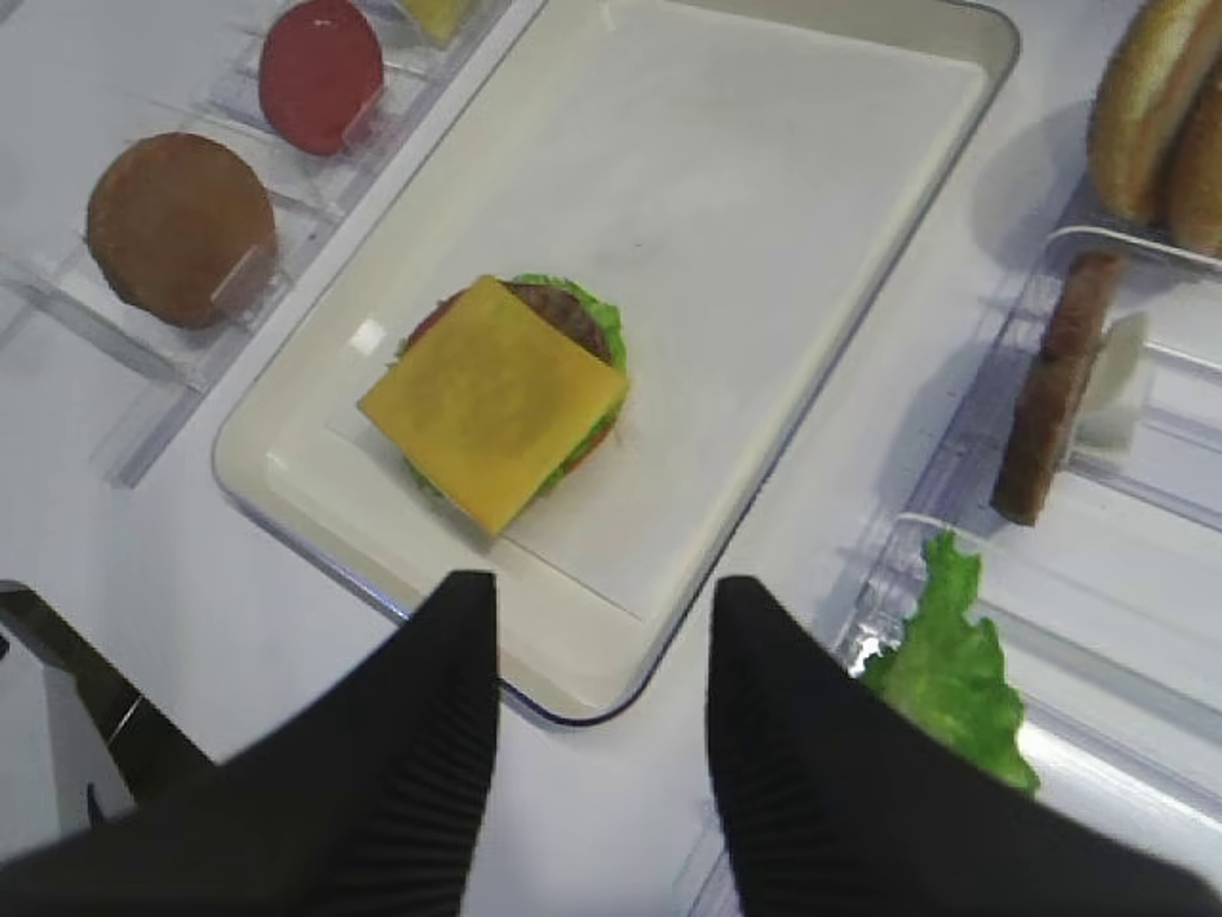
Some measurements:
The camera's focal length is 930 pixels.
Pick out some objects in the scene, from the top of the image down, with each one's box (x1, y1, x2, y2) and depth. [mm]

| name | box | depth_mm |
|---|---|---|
| white tray | [216, 0, 1016, 720] | 455 |
| red tomato slice | [260, 0, 384, 155] | 510 |
| brown burger patty | [86, 134, 275, 329] | 466 |
| brown burger patty | [991, 252, 1123, 525] | 269 |
| green lettuce leaf | [397, 273, 628, 499] | 414 |
| yellow cheese slice | [359, 277, 628, 535] | 383 |
| brown burger patty | [405, 283, 613, 365] | 402 |
| green lettuce leaf | [861, 533, 1041, 795] | 252 |

